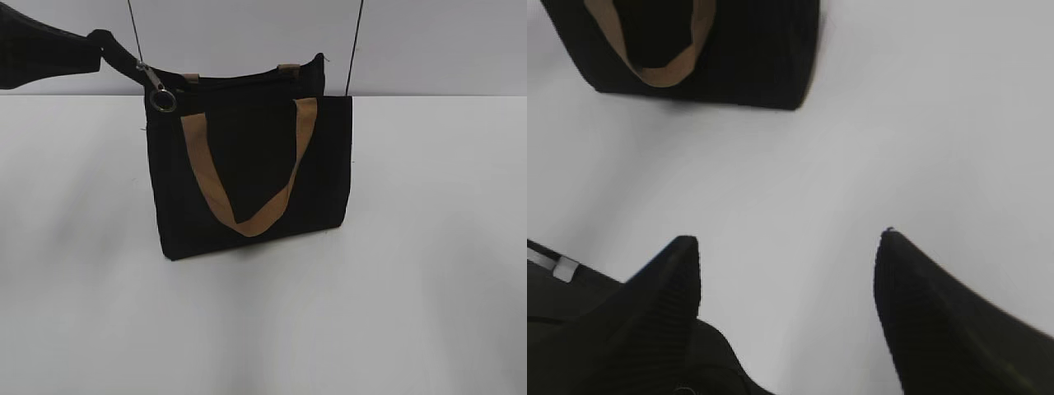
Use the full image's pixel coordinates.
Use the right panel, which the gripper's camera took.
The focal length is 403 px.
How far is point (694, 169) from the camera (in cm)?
41.4
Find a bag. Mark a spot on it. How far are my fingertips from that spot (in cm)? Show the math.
Where the fingertips would meet: at (788, 267), depth ≈ 12.1 cm
Bag: at (748, 57), depth ≈ 38.2 cm
Ahead = object depth − fingertip depth = 38.2 − 12.1 = 26.1 cm
Right of the fingertips ≈ -4.0 cm
Down from the fingertips ≈ -14.3 cm
Total distance = √(ahead² + right² + down²) = √(26.1² + (-4.0)² + (-14.3)²) = 30.0 cm
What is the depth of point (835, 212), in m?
0.379
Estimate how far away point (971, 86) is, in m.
0.438
